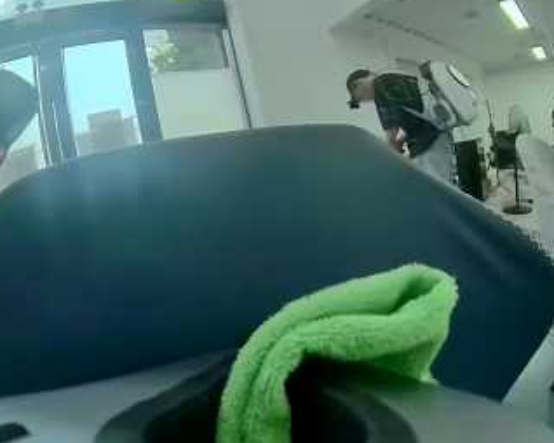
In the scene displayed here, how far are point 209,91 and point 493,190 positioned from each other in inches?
185.44

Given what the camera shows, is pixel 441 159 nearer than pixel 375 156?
No

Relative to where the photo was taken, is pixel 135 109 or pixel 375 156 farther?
pixel 135 109

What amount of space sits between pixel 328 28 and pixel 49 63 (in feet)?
9.436

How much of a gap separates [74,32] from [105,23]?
29.6 centimetres

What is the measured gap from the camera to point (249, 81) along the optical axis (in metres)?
2.294

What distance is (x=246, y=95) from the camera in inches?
94.78

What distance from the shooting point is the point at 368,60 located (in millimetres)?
2992

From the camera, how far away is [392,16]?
112.81 inches

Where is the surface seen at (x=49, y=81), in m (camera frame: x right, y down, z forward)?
(-1.903, -1.199, 1.607)

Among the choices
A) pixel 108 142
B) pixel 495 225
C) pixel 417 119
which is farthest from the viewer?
pixel 108 142

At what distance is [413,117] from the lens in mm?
1372

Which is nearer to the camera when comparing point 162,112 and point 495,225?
point 495,225

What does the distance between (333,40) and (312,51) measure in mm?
408

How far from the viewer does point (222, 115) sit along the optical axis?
2.408 m

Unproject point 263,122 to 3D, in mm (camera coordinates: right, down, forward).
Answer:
(-114, -901, 2309)

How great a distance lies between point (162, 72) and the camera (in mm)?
2128

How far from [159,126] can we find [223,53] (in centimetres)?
107.4

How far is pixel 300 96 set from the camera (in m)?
2.480

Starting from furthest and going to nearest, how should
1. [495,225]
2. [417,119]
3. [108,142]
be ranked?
[108,142]
[417,119]
[495,225]

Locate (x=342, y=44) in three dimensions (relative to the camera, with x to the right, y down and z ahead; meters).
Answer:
(0.798, -2.096, 2.747)

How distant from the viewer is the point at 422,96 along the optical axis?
1296 millimetres

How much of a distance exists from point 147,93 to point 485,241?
2554 mm
